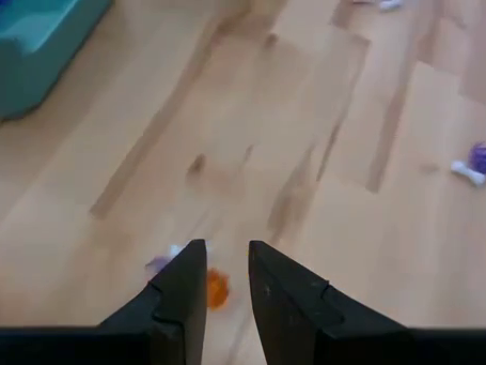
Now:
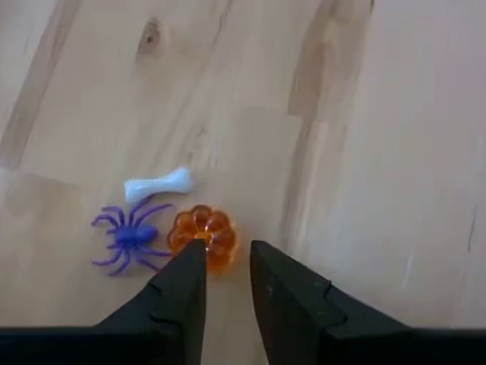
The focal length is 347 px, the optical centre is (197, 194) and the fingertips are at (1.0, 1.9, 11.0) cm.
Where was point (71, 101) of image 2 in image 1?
[143, 189]
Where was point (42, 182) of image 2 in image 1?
[117, 232]
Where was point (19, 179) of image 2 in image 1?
[103, 226]
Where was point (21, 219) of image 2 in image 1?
[100, 252]
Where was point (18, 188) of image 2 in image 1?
[101, 232]
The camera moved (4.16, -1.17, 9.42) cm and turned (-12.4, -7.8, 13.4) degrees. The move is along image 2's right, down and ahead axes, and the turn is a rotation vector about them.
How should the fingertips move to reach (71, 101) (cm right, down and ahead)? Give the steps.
Same point in image 1: (143, 189)
Lens distortion: small
With the camera's turn undone = (143, 189) rotated by (12.4, 7.8, -13.4) degrees = (181, 121)
Disparity in x = 181 − 71 = 110 px
Pixels from centre = 181 − 197 = -16 px
Depth = (focal length × move right − pixels from centre × move ahead) ÷ disparity = (347 × 4.16 − (-16) × 9.42) ÷ 110 = (1443.52 − (-150.72)) ÷ 110 = 1594.24 ÷ 110 = 14.5 cm
Right of the camera = (x − centre x) × depth ÷ focal length = (71 − 197) × 14.5 ÷ 347 = -5.3 cm
Down from the camera = (y − centre y) × depth ÷ focal length = (101 − 194) × 14.5 ÷ 347 = -3.9 cm
Offset = (right, down, depth) − fingertips = (-5.3, -3.9, 14.5) − (1.0, 1.9, 11.0) = (-6.3, -5.8, 3.5) cm
Would closing now pinch that exact spot? no
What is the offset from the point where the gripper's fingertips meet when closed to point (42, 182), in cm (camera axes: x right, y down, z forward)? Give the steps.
Same point in image 1: (117, 232)
Lens distortion: small
With the camera's turn undone = (117, 232) rotated by (12.4, 7.8, -13.4) degrees = (168, 169)
Disparity in x = 168 − 42 = 126 px
Pixels from centre = 168 − 197 = -29 px
Depth = (focal length × move right − pixels from centre × move ahead) ÷ disparity = (347 × 4.16 − (-29) × 9.42) ÷ 126 = (1443.52 − (-273.18)) ÷ 126 = 1716.7 ÷ 126 = 13.6 cm
Right of the camera = (x − centre x) × depth ÷ focal length = (42 − 197) × 13.6 ÷ 347 = -6.1 cm
Down from the camera = (y − centre y) × depth ÷ focal length = (182 − 194) × 13.6 ÷ 347 = -0.5 cm
Offset = (right, down, depth) − fingertips = (-6.1, -0.5, 13.6) − (1.0, 1.9, 11.0) = (-7.1, -2.4, 2.6) cm
Would closing now pinch that exact spot? no
